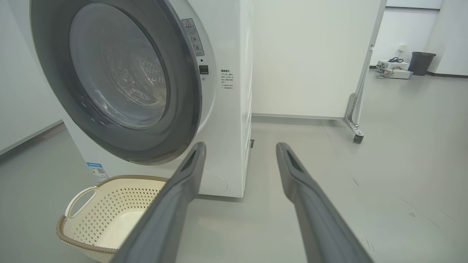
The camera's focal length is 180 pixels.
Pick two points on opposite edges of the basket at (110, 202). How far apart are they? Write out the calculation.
Actual size: about 22.7 cm
Edge pixels: (78, 248), (130, 175)
Apparent size = sqrt((130 - 78)^2 + (248 - 175)^2) = 90 px
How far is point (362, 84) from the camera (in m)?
0.97
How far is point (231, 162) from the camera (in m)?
0.55
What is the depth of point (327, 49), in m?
0.90
